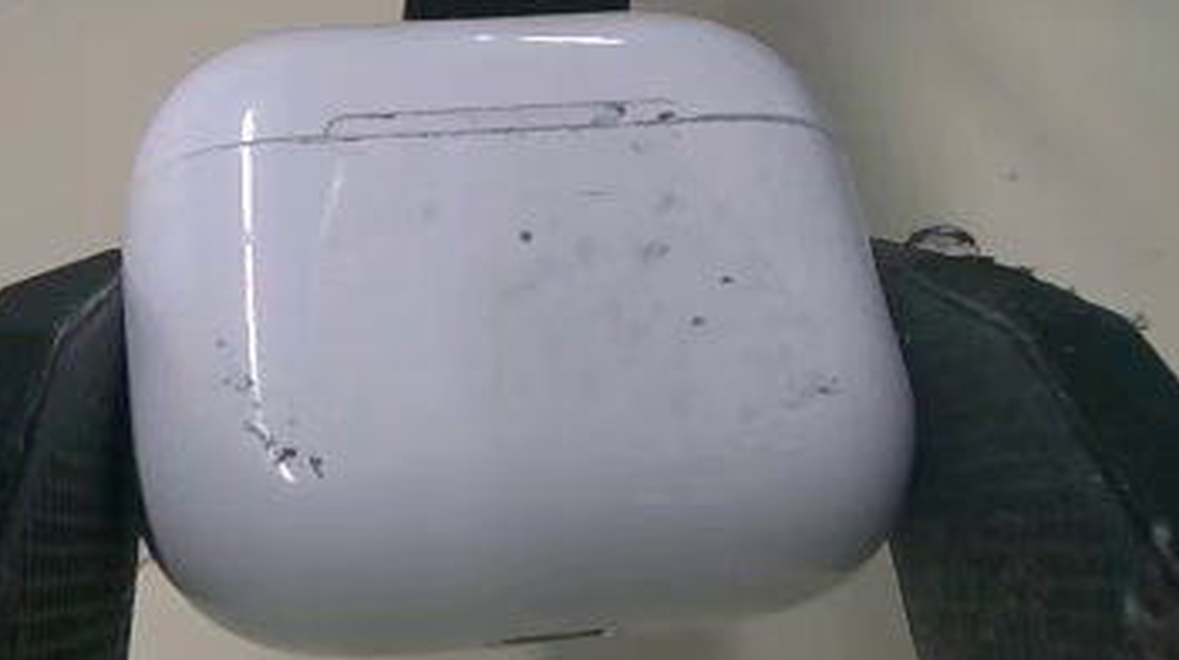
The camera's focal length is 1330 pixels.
how wide the case is in centimeters?
=> It's about 4.8 centimeters across.
